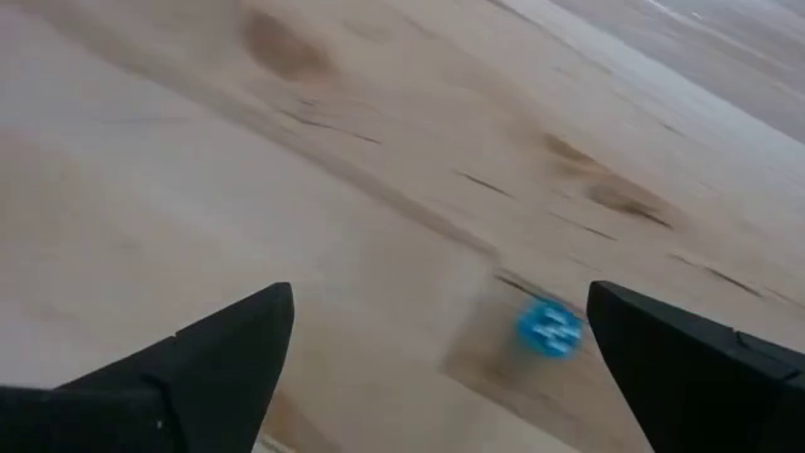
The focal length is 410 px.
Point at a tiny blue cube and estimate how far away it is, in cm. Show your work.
Pixel: (549, 325)
Edge pixels: (526, 312), (575, 347)
Span in pixels = √((575 - 526)² + (347 - 312)²) = 60 px
True span ≈ 1.8 cm
Depth = focal length · true span / span in pixels = 410 · 1.8 / 60 = 12.3 cm
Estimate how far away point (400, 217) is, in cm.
13.6
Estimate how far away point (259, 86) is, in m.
0.14
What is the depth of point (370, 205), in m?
0.14
